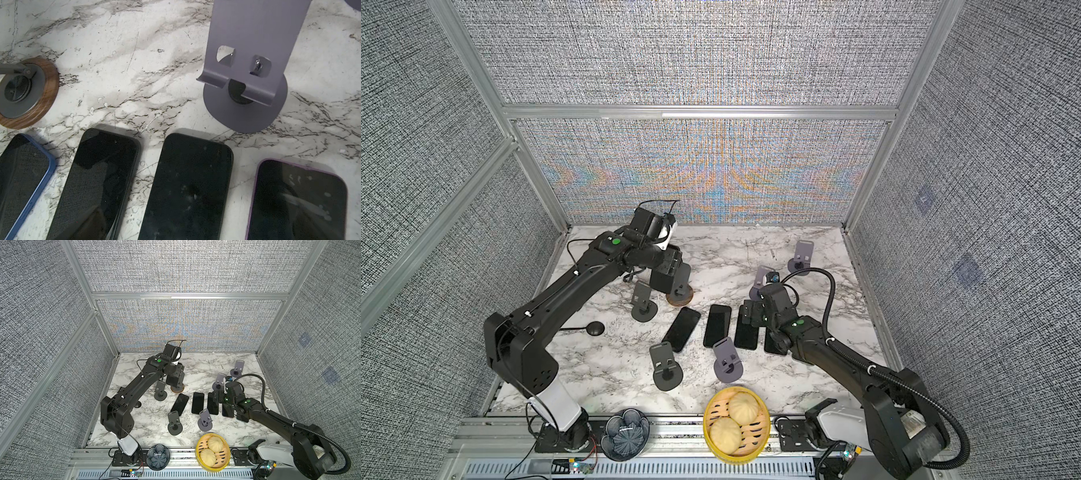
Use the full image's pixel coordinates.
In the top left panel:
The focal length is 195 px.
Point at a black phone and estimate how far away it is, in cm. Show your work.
Position in the image: (186, 205)
Endpoints: (146, 207), (221, 224)
Apparent size = √((221 − 146)² + (224 − 207)²) = 77 px
Real size ≈ 7.2 cm
Depth = focal length × real size ÷ apparent size = 195 × 7.2 ÷ 77 = 18.2 cm
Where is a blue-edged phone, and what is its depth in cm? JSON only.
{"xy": [5, 190], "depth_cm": 22.1}
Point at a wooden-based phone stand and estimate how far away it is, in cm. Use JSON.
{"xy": [25, 94], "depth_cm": 24.8}
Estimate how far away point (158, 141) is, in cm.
21.0
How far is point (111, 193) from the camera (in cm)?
19.6
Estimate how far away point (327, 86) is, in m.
0.194
